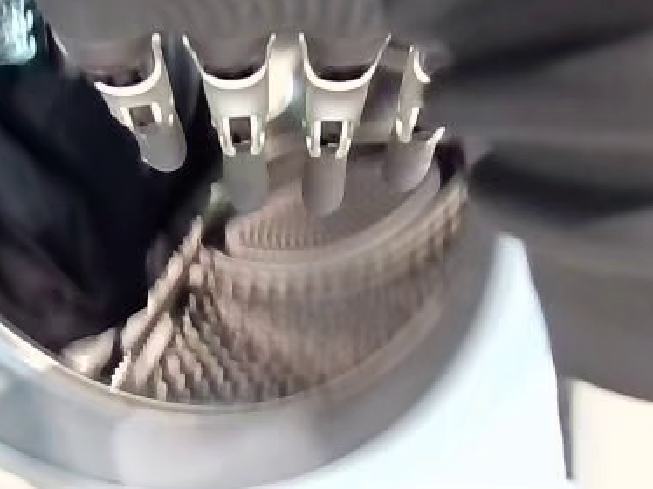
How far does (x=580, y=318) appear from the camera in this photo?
0.074 metres

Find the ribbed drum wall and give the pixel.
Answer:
[294, 292]

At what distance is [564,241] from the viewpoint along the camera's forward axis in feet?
0.224

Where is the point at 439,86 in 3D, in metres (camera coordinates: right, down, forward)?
(0.013, -0.018, 0.069)

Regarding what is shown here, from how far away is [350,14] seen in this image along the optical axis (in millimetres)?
72

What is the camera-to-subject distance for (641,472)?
2.98 inches

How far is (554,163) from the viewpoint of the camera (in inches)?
2.54

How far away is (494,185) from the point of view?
0.071m

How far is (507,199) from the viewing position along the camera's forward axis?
7.1cm

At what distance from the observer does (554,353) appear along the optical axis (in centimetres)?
8.3

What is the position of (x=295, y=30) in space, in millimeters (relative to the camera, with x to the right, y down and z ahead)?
(-4, -29, 79)

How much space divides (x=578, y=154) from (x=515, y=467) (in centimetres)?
20.5
